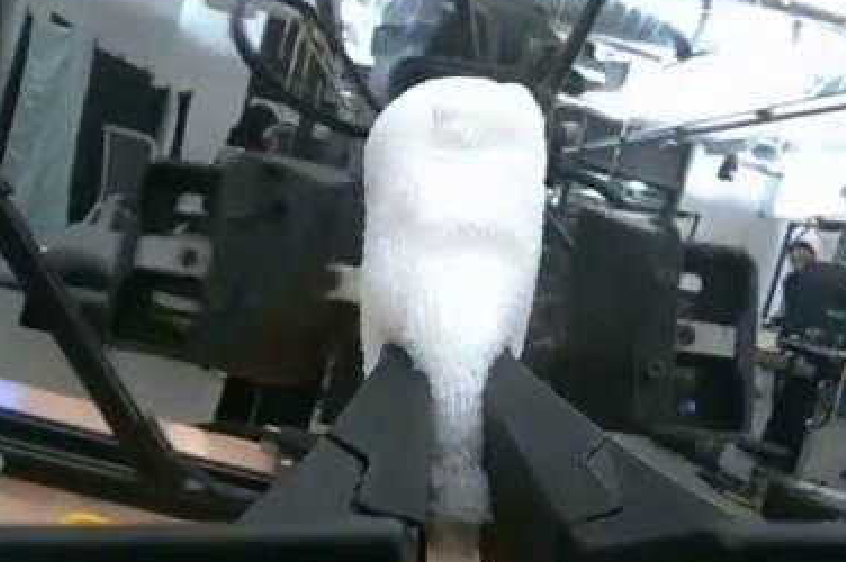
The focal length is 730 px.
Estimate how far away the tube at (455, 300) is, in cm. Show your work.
True size ≈ 2.6 cm
Edge pixels: (362, 297), (533, 303)
Apparent size = √((533 - 362)² + (303 - 297)²) = 171 px
Distance = focal length × true size / apparent size = 730 × 2.6 / 171 = 11.1 cm
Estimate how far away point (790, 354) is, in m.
3.93
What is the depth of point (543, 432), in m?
0.08
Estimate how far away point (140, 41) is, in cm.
452.3
